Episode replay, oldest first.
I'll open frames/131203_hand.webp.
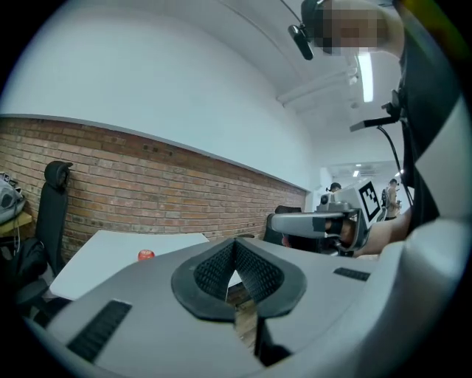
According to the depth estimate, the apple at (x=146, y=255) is thirty-five centimetres from the camera.
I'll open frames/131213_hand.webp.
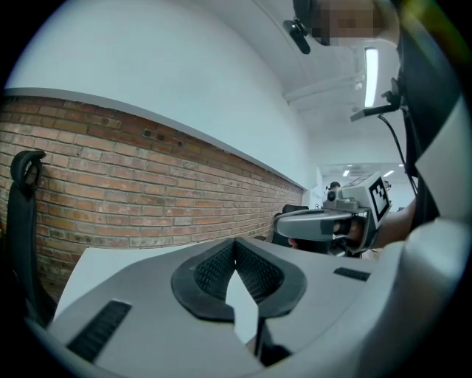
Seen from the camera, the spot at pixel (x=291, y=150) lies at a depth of one hundred fifty-three centimetres.
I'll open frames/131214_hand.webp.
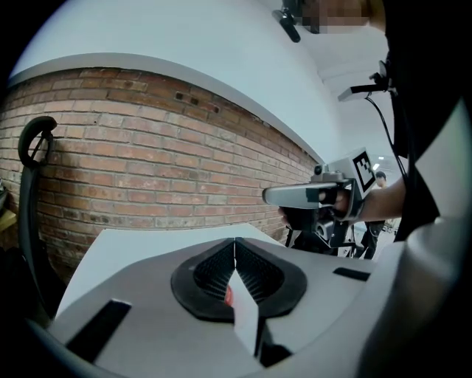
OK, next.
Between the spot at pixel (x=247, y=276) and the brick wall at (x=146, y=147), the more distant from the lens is the brick wall at (x=146, y=147).
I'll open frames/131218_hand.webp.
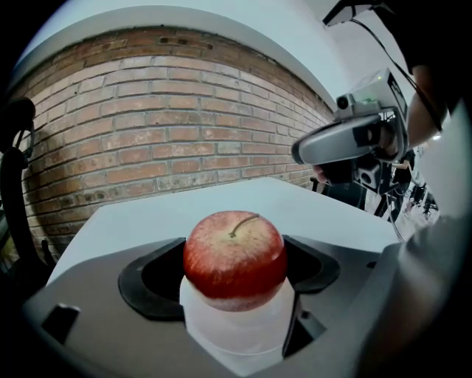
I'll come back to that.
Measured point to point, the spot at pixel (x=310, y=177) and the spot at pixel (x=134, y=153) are one hundred twenty-two centimetres apart.
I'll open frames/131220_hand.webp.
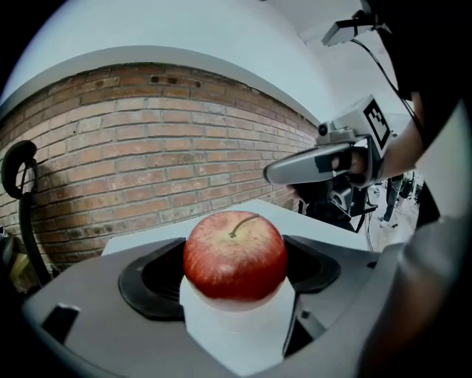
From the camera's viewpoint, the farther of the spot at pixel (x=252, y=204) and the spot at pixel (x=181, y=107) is the spot at pixel (x=252, y=204).
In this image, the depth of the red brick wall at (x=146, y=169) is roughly thirty-five centimetres.
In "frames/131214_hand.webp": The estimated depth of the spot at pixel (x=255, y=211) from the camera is seventy-six centimetres.
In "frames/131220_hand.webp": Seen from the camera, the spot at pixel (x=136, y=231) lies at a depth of thirty-five centimetres.
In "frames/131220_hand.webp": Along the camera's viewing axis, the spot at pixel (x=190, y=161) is forty-four centimetres out.
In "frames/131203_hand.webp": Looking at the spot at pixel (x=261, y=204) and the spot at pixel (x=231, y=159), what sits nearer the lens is the spot at pixel (x=231, y=159).
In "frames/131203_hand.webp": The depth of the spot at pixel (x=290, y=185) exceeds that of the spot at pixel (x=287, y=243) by one hundred seventy-two centimetres.
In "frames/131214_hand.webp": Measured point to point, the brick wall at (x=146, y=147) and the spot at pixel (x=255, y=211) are seventy-one centimetres apart.
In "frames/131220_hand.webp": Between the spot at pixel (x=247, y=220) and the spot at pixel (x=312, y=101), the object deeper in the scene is the spot at pixel (x=312, y=101).
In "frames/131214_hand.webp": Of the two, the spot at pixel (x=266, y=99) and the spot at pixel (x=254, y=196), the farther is the spot at pixel (x=254, y=196).
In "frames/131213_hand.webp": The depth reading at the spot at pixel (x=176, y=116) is forty-four centimetres.
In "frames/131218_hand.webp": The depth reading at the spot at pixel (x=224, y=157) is forty-five centimetres.
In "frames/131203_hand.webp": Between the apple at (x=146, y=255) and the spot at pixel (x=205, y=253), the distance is fifty centimetres.
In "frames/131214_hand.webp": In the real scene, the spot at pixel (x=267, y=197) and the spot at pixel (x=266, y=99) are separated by fifty-eight centimetres, point to point.
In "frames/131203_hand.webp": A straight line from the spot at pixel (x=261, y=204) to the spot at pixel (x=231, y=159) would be seventy-six centimetres long.
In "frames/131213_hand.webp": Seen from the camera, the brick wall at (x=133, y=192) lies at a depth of forty-three centimetres.
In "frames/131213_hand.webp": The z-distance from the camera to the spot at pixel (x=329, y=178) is three hundred fifty-two centimetres.
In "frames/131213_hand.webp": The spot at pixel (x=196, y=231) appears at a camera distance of sixty-eight centimetres.
